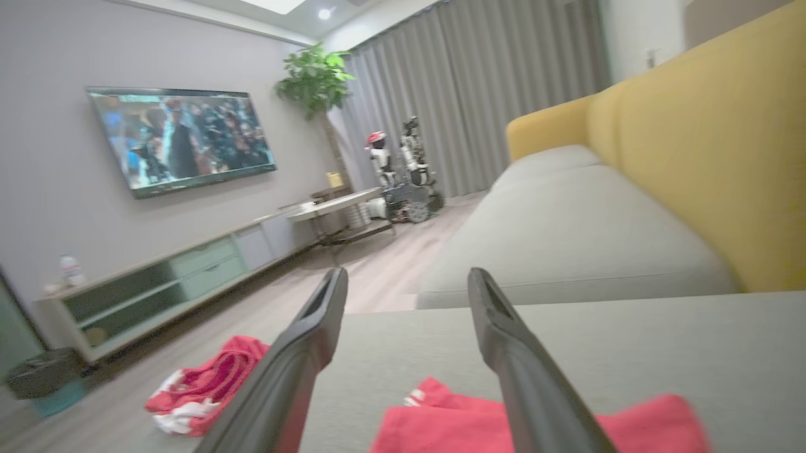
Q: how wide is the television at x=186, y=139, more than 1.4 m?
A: no
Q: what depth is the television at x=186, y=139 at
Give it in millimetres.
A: Close to 2293 mm.
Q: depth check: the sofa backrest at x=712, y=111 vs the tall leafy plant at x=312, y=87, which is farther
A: The more distant is the tall leafy plant.
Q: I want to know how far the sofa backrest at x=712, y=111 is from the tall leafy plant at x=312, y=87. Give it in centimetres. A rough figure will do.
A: Looks like 346 cm.
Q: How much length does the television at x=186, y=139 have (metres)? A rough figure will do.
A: Around 1.19 m, longest side.
